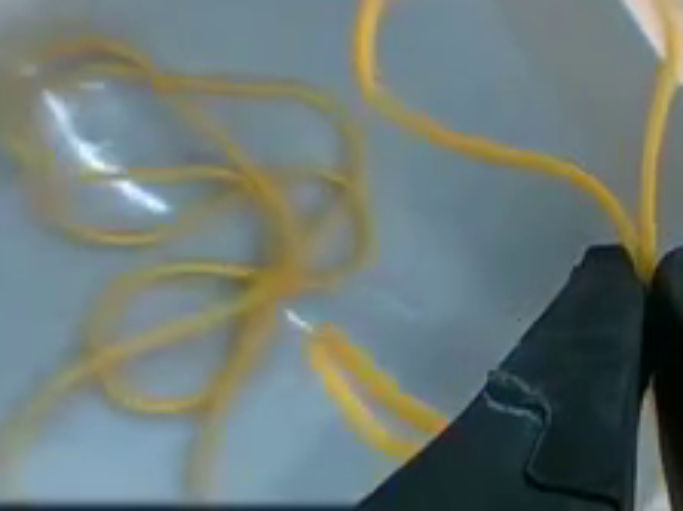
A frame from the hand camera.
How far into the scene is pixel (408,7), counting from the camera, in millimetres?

243 mm or so.

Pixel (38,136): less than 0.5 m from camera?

yes

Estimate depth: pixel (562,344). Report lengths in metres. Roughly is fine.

Its depth is about 0.08 m.

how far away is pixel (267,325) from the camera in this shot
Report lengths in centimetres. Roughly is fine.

24 cm.

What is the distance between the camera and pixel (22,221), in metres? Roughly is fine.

Approximately 0.22 m.

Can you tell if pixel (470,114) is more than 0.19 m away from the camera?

yes

